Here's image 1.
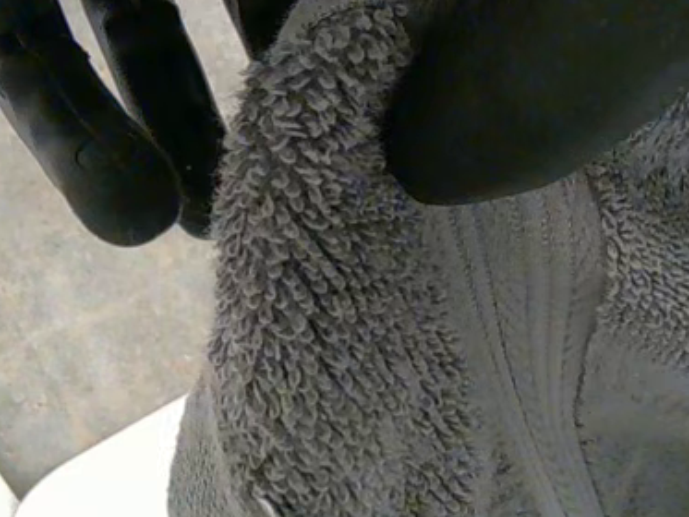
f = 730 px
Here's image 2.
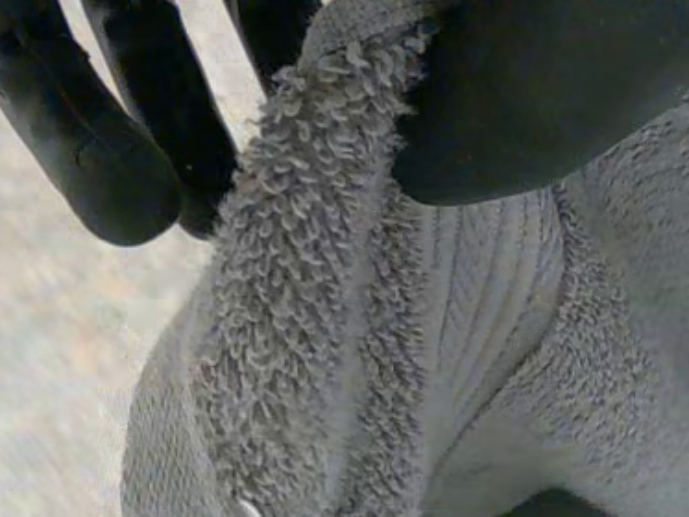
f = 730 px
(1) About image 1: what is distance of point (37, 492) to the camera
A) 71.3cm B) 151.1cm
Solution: A) 71.3cm
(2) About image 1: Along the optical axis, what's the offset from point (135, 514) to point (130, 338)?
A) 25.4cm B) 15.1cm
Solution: B) 15.1cm
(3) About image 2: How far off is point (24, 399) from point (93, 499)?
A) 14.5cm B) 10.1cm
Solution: B) 10.1cm
